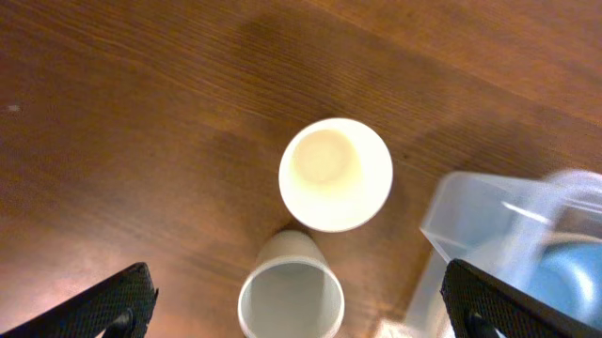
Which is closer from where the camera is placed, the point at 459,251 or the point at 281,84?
the point at 281,84

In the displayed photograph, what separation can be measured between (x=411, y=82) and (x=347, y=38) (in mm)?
71

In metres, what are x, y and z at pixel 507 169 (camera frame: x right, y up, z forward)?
(0.201, 0.000, 0.297)

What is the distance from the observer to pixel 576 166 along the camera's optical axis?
300 millimetres

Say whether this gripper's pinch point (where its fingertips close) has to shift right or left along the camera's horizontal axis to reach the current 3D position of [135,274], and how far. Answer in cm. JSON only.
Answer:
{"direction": "left", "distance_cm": 4.6}

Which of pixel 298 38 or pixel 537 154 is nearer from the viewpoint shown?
pixel 298 38

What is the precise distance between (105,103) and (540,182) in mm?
420

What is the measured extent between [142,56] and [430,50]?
0.26 meters

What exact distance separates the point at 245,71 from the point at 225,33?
3.7 centimetres

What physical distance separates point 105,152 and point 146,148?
0.04 m

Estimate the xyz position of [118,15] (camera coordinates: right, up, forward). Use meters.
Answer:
(-0.159, 0.134, 0.261)

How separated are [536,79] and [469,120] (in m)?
0.07

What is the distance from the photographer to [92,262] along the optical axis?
296 millimetres

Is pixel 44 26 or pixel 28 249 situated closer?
pixel 44 26

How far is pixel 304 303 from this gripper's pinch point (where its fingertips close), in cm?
19.1

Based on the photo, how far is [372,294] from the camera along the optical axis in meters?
0.31

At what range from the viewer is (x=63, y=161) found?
27.9 cm

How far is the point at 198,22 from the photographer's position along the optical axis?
26.4cm

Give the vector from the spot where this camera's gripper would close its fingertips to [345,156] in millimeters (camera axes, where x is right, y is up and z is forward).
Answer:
(41, 46, 187)

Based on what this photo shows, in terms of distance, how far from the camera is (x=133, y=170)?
283mm

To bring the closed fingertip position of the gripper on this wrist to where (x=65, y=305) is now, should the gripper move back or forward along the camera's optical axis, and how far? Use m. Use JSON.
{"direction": "back", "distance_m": 0.029}

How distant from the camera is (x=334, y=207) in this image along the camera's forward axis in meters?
0.24

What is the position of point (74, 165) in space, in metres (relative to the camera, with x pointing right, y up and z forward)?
(-0.211, 0.004, 0.280)

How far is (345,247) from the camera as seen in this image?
0.30 m

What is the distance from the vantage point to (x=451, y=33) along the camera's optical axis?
275 mm
